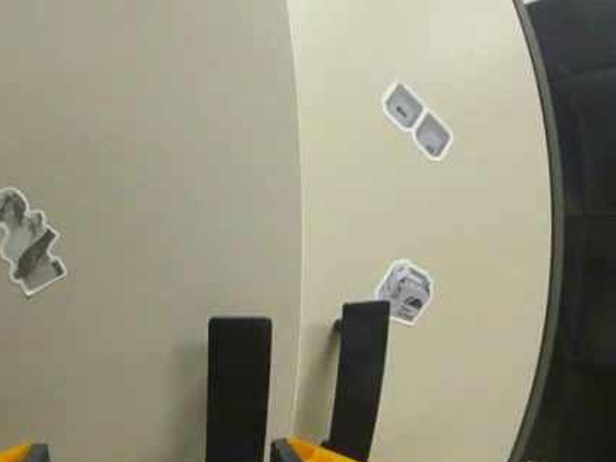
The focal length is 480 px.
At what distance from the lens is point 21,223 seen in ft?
0.68

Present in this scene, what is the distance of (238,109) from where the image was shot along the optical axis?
0.23 meters

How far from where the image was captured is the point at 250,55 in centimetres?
23.0

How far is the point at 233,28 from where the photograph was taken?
22.9 cm

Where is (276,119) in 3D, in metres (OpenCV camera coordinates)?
(-0.014, -0.063, 0.231)

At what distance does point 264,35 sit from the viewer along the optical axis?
23.1cm

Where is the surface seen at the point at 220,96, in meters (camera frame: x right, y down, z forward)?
(-0.041, -0.078, 0.227)

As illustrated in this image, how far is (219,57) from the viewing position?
0.745 ft

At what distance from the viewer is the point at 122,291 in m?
0.22

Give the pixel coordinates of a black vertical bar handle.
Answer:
(239,420)

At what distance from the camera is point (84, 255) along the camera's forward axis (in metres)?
0.21
